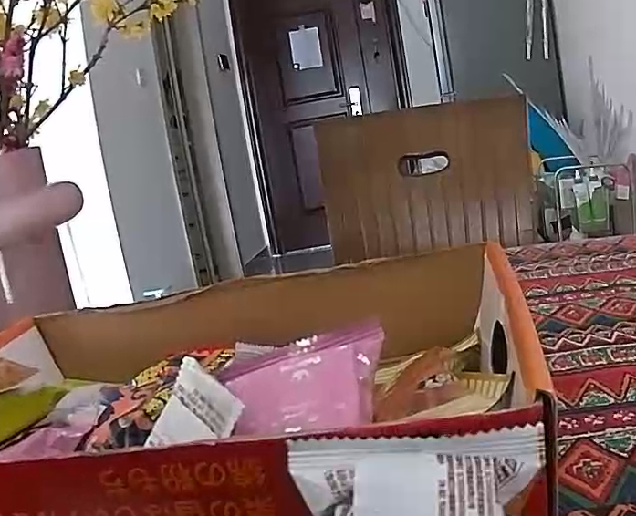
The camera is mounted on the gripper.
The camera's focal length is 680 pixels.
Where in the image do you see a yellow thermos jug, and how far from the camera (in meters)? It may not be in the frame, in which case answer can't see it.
can't see it
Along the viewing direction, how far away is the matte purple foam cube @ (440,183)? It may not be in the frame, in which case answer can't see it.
can't see it
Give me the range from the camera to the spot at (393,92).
4.71 m.
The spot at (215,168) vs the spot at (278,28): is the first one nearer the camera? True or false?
True.
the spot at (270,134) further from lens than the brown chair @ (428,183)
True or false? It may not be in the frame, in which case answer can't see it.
True.
